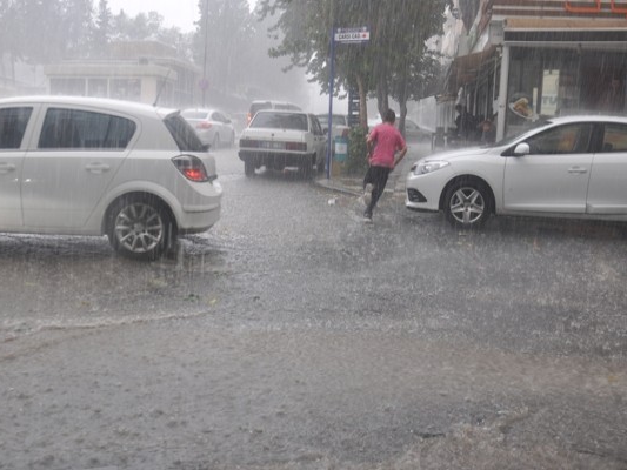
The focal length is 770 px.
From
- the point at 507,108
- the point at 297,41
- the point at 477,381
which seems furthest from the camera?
the point at 297,41

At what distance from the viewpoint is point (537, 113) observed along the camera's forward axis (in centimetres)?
2022

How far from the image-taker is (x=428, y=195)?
1105cm

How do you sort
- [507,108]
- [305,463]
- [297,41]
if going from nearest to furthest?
[305,463]
[507,108]
[297,41]

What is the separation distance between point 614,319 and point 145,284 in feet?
13.5

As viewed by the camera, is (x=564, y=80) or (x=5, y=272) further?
(x=564, y=80)

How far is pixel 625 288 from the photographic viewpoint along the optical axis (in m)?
7.70

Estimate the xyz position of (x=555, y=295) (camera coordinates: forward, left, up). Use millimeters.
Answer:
(7308, -2249, -563)

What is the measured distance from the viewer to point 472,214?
10.9 meters

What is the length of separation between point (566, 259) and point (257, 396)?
5701 millimetres

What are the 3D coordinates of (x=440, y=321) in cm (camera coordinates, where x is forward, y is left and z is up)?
(633, -103, -70)

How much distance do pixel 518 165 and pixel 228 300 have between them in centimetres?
547

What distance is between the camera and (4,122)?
8033mm

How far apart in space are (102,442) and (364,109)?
735 inches

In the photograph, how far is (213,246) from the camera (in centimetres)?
935

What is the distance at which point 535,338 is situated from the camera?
5.93 metres

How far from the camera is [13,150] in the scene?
795 centimetres

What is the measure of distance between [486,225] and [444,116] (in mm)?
38689

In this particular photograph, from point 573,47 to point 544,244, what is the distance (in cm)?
1006

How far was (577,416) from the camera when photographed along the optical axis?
4387mm

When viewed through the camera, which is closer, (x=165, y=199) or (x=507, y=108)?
(x=165, y=199)

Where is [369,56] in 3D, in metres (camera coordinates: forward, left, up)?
(20.92, -1.51, 4.79)

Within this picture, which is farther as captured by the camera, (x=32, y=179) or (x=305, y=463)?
(x=32, y=179)
